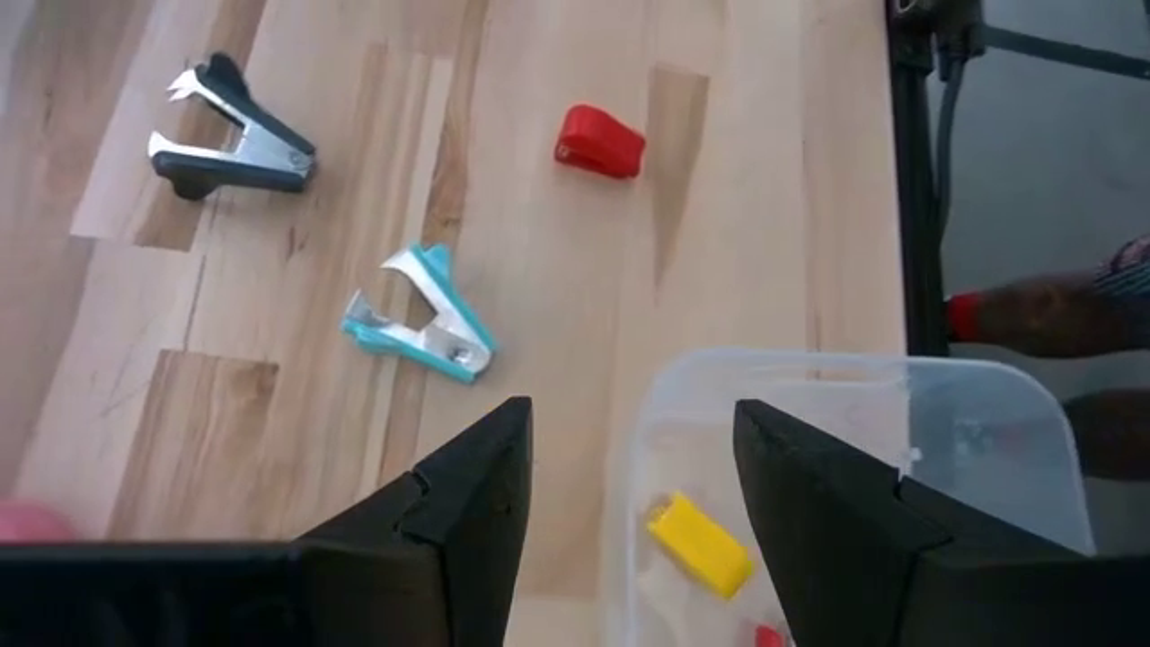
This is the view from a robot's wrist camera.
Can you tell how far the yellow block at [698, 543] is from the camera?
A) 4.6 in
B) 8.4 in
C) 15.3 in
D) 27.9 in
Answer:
B
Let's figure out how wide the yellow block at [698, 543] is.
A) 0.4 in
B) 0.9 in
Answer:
B
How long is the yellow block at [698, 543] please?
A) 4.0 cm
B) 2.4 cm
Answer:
A
